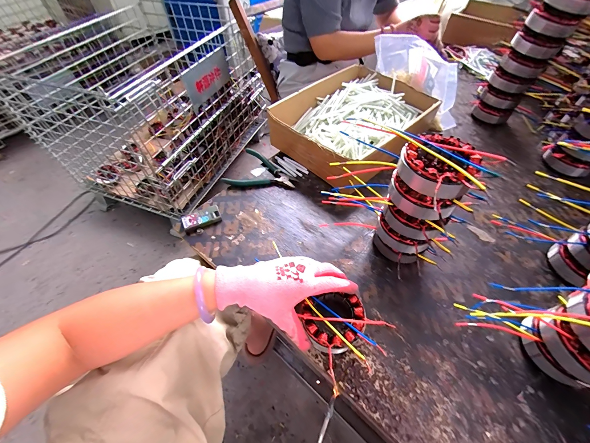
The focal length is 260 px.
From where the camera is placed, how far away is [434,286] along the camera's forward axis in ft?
1.34

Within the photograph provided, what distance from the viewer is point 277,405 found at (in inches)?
30.01

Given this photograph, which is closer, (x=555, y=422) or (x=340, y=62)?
(x=555, y=422)

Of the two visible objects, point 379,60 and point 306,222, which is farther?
point 379,60

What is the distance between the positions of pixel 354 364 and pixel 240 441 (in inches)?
24.66

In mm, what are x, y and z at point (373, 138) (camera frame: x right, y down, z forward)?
(159, -168, 530)

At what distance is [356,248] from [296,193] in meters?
0.16

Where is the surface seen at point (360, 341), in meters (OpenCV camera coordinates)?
(0.090, 0.165, 0.360)

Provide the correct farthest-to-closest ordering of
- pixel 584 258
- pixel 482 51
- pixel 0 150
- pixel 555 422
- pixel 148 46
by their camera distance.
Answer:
1. pixel 0 150
2. pixel 148 46
3. pixel 482 51
4. pixel 584 258
5. pixel 555 422

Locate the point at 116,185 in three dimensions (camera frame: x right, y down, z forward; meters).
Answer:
(-0.772, -0.154, 1.131)

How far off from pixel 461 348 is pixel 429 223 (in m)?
0.18

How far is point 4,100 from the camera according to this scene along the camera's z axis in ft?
3.08

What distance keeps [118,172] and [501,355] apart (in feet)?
4.43

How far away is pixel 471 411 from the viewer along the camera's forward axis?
0.31m

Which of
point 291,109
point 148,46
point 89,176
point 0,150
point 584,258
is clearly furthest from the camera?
point 0,150

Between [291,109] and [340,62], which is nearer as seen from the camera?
[291,109]

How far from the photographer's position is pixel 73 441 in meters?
0.30

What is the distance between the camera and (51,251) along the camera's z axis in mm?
1148

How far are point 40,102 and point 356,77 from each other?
3.601 ft

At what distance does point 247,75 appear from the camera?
46.06 inches

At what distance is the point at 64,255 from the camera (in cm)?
112.8

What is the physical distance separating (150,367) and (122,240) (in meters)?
1.02

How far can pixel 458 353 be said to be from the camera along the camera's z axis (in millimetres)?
352
